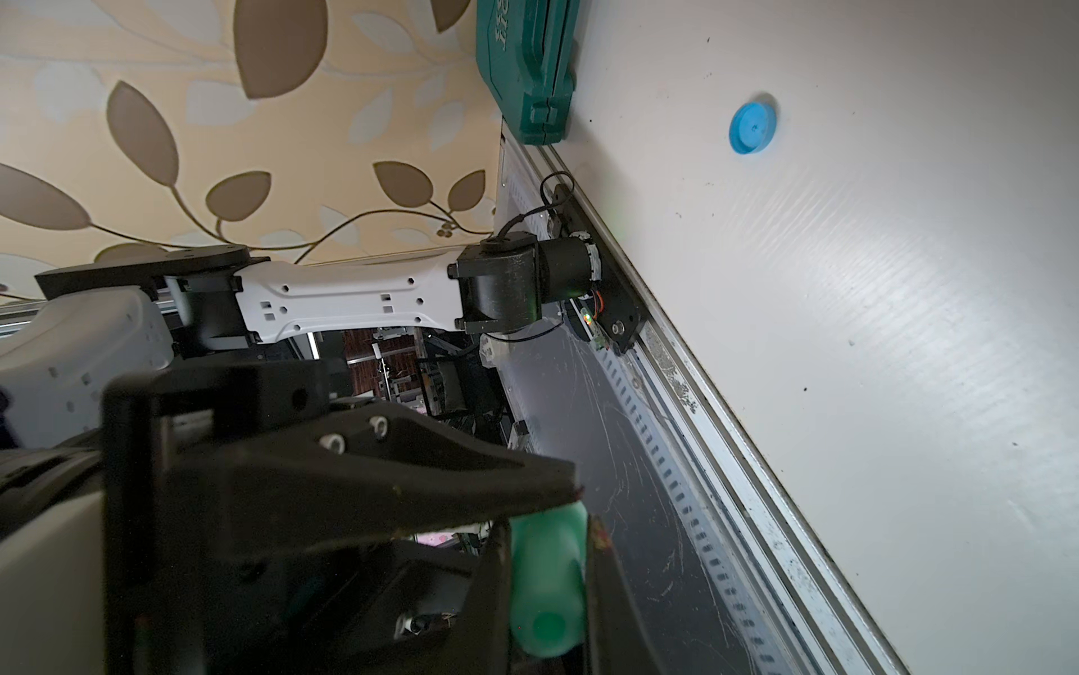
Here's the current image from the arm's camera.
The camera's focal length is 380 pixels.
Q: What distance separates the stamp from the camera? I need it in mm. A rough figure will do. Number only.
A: 82
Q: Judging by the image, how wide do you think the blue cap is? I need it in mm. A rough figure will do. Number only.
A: 25
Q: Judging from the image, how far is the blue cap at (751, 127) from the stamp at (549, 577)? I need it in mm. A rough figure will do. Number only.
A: 233
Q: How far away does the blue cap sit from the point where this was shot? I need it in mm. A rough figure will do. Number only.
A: 212
